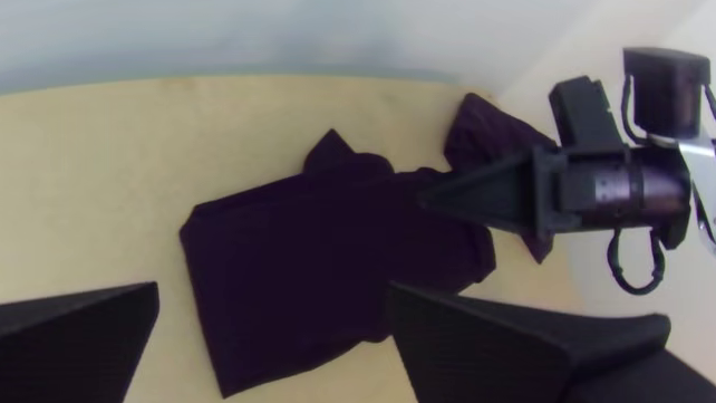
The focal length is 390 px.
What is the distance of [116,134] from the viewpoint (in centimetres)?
34.0

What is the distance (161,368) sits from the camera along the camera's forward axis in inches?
10.95

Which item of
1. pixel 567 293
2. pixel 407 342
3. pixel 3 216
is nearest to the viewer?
pixel 407 342

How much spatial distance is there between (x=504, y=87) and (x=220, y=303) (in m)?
0.934

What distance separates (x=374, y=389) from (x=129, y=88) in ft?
1.409

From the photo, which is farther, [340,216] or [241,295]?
[340,216]

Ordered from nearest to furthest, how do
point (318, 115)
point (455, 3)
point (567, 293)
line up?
point (318, 115)
point (455, 3)
point (567, 293)

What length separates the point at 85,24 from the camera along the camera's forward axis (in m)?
0.300

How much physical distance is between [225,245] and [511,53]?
764 mm

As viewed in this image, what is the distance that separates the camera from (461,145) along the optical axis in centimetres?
57.2

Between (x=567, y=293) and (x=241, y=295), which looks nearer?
(x=241, y=295)

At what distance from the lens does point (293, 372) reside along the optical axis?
13.19 inches

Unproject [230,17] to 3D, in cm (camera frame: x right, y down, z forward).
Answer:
(-14.3, -22.1, 40.2)

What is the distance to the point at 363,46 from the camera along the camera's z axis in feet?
1.866

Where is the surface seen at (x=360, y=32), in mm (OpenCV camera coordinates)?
(13, -249, 536)

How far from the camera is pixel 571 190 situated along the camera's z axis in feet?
0.668

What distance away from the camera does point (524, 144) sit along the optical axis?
2.053 feet

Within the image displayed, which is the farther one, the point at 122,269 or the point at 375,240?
the point at 375,240

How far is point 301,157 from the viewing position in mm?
446

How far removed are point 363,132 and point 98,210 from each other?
1.122ft

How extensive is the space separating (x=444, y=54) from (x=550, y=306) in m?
0.489

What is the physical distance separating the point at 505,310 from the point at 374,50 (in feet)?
1.920

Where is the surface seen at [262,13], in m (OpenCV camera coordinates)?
(-0.108, -0.231, 0.422)
